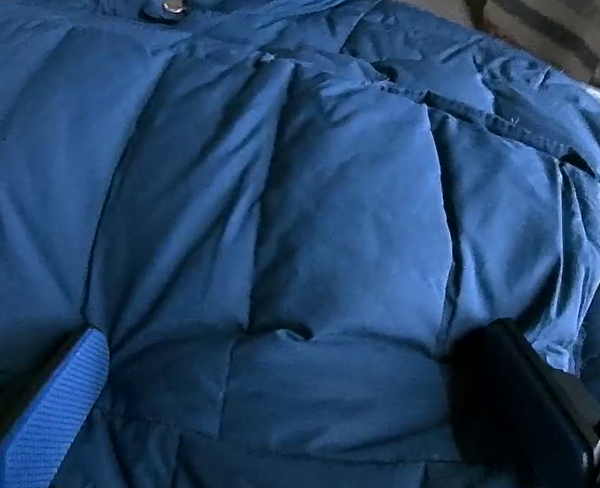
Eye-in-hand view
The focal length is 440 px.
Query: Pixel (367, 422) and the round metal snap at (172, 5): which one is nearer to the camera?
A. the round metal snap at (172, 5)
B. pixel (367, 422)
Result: B. pixel (367, 422)
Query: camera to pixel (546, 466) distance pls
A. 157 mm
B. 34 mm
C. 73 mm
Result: C. 73 mm
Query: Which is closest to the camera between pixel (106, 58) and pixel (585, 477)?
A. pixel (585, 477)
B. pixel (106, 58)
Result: A. pixel (585, 477)
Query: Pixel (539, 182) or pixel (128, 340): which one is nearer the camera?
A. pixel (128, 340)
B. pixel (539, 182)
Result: A. pixel (128, 340)
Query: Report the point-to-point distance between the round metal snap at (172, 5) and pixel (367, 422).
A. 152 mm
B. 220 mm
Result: B. 220 mm
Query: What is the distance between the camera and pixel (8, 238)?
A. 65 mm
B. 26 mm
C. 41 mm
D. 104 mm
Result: D. 104 mm
